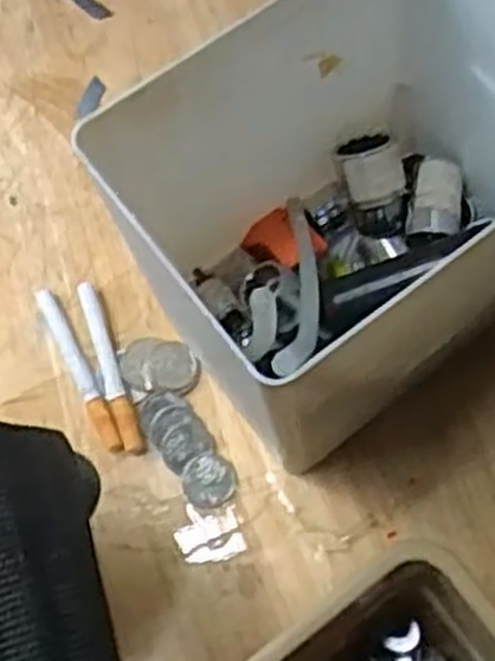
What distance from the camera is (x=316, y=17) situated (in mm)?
332

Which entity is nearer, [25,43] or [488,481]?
[488,481]

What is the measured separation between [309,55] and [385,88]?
2.49 inches

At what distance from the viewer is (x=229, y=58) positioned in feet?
1.051

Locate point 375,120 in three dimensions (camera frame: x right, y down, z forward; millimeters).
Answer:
(58, -94, 416)

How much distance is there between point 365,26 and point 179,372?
0.564 ft

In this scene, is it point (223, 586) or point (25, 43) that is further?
point (25, 43)

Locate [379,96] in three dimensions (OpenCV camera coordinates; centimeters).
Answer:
(5.8, -10.2, 40.3)

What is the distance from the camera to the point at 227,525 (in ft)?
1.354

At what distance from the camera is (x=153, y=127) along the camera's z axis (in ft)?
1.068

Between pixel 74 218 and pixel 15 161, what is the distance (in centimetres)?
4.8

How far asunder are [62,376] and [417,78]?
20.8 centimetres

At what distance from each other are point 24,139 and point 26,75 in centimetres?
3.9

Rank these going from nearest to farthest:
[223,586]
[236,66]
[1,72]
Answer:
[236,66] → [223,586] → [1,72]

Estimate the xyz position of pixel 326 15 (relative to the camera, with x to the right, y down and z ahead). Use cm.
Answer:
(2.8, -11.4, 33.5)

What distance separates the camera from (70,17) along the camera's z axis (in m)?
0.512

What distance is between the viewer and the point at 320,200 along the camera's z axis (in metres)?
0.444

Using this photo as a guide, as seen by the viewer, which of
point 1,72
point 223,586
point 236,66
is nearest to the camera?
point 236,66

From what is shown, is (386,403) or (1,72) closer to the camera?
(386,403)

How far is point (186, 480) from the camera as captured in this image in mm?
420

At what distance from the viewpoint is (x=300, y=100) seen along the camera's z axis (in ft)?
1.216

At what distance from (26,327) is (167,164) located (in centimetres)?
14.0

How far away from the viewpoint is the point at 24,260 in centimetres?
46.0
